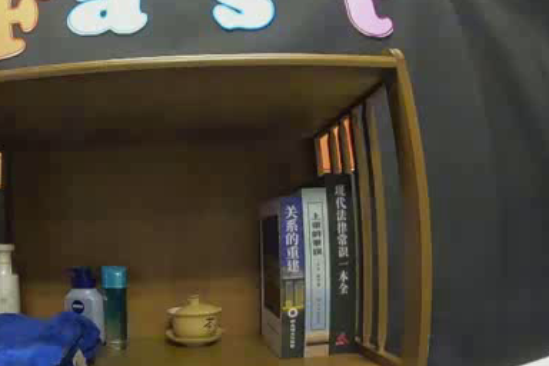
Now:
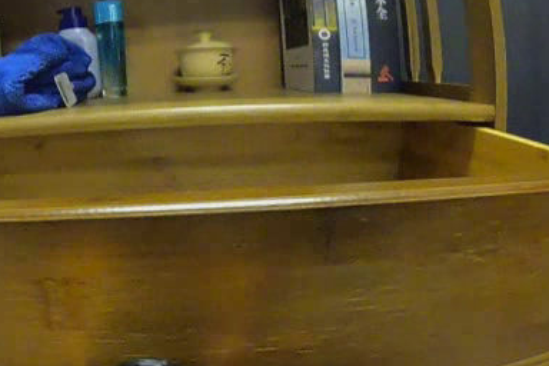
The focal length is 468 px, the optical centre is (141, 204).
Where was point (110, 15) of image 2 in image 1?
[116, 281]
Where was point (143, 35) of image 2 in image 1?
[142, 285]
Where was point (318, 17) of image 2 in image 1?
[288, 298]
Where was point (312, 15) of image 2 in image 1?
[284, 295]
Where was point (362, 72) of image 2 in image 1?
[322, 340]
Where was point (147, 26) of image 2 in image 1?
[146, 276]
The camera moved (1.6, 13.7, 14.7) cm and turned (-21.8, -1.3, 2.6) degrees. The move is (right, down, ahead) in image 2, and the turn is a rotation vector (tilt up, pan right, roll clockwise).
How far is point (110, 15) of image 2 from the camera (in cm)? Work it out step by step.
In image 1: (116, 281)
Lens distortion: too large to triangulate
Depth ≈ 56.5 cm
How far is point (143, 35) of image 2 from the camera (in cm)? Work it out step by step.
In image 1: (142, 285)
Lens distortion: too large to triangulate
Depth ≈ 66.3 cm
